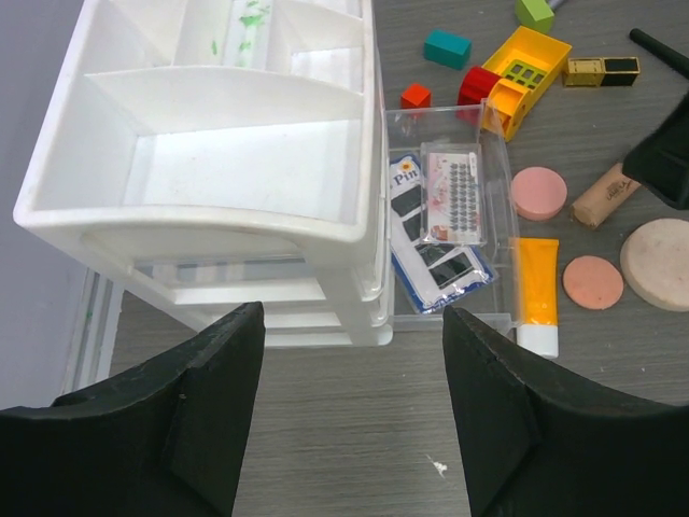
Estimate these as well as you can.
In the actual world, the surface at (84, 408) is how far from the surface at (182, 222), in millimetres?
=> about 161 mm
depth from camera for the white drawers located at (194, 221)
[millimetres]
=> about 217 mm
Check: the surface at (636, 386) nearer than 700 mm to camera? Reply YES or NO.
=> YES
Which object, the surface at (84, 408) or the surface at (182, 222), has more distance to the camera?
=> the surface at (182, 222)
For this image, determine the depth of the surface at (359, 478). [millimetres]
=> about 397 mm
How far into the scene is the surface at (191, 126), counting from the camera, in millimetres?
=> about 301 mm
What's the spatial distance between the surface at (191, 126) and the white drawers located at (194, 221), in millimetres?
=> about 111 mm
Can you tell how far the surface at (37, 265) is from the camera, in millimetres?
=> about 500 mm
